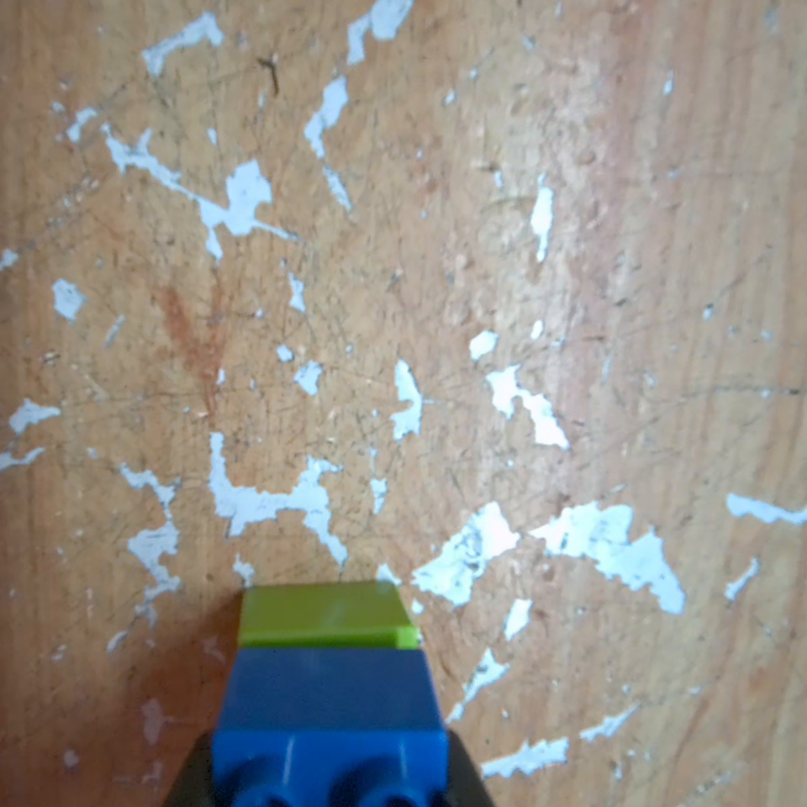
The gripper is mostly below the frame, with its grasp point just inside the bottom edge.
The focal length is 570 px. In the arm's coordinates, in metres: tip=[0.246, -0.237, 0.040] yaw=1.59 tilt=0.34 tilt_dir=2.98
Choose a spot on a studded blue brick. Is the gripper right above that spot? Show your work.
Studded blue brick: at (328, 740)
Where the gripper would land: (329, 761)
Gap right in the image ≈ -0.002 m
Gap up in the image ≈ 0.016 m
Image right, in the arm's axes = (cos(yaw), sin(yaw)) = (cos(1.59), sin(1.59)) = (-0.019, 1.000)
Image up, in the arm's axes = (-sin(yaw), cos(yaw)) = (-1.000, -0.019)
Move = gap right × image right + gap up × image up = -0.002 × (-0.019, 1.000) + 0.016 × (-1.000, -0.019) = (-0.016, -0.002) m
Goal = tip + move = (0.246, -0.237) + (-0.016, -0.002) = (0.230, -0.239) m
Length of the move = √((-0.016)² + (-0.002)²) = 0.016 m
Lined up (within 0.02 m)? 0.016 < 0.02, so yes
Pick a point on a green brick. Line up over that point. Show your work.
Green brick: at (305, 628)
Where the gripper would land: (329, 761)
Gap right in the image ≈ -0.004 m
Gap up in the image ≈ 0.019 m
Image right, in the arm's axes = (cos(yaw), sin(yaw)) = (cos(1.59), sin(1.59)) = (-0.019, 1.000)
Image up, in the arm's axes = (-sin(yaw), cos(yaw)) = (-1.000, -0.019)
Move = gap right × image right + gap up × image up = -0.004 × (-0.019, 1.000) + 0.019 × (-1.000, -0.019) = (-0.019, -0.004) m
Goal = tip + move = (0.246, -0.237) + (-0.019, -0.004) = (0.227, -0.241) m
Length of the move = √((-0.019)² + (-0.004)²) = 0.019 m
Lined up before moving (within 0.02 m)? 0.019 < 0.02, so yes
